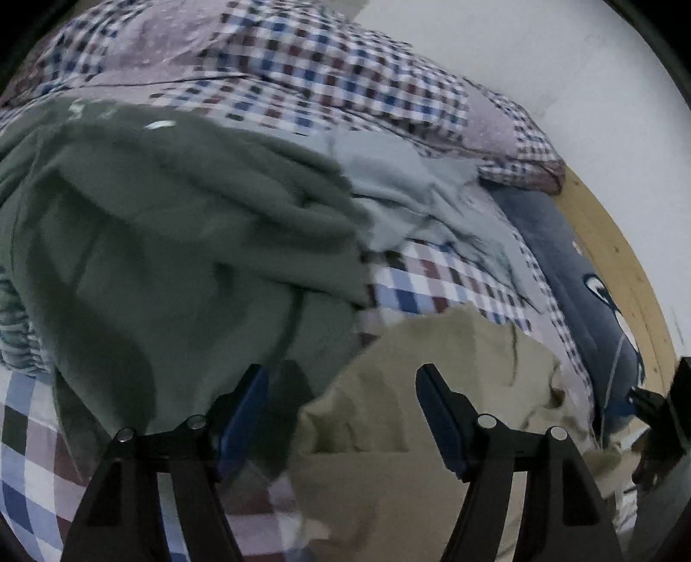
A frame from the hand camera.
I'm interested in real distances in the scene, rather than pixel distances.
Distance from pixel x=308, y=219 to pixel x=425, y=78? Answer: 667 millimetres
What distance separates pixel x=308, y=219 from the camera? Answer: 123 millimetres
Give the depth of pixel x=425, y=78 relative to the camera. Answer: 473 millimetres
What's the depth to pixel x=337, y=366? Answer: 154 millimetres
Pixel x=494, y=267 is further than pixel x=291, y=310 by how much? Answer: 259 millimetres
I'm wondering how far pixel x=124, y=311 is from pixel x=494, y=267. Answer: 480 millimetres
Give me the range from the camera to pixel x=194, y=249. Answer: 97 millimetres
